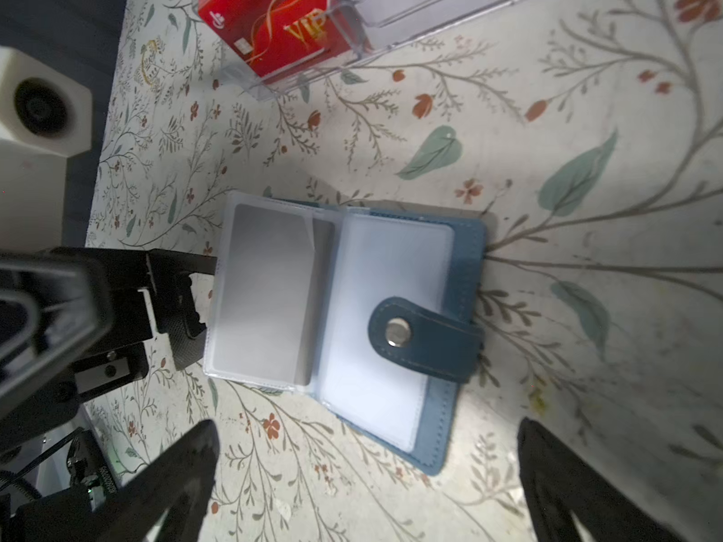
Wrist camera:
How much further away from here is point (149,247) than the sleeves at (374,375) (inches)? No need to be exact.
Something like 8 in.
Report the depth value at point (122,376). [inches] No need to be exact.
Around 7 in.
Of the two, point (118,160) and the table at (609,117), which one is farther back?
Point (118,160), it's more distant.
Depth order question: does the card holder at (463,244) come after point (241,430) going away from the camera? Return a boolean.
false
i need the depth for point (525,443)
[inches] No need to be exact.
Around 4 in.
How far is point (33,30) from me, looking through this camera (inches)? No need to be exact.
Roughly 17 in from the viewpoint.
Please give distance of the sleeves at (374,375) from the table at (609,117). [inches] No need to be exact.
Best guess: 5 in.
